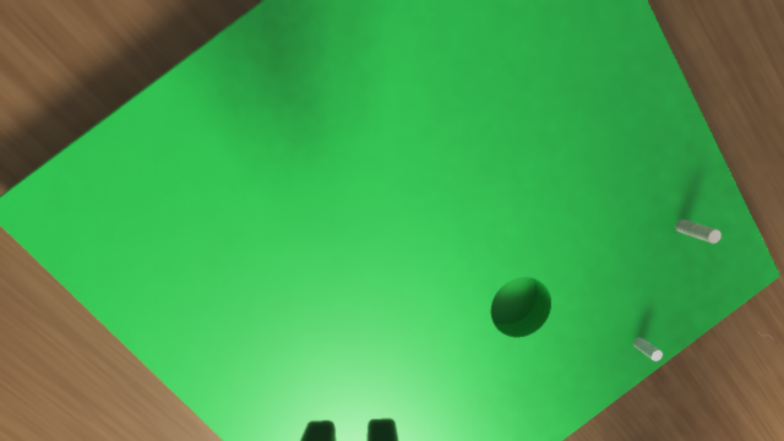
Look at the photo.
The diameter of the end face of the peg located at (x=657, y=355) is 0.4 centimetres.
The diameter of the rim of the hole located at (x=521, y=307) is 2.3 centimetres.
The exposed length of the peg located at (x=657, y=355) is 1.0 centimetres.
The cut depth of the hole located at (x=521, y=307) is 1.1 centimetres.
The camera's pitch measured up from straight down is 17°.
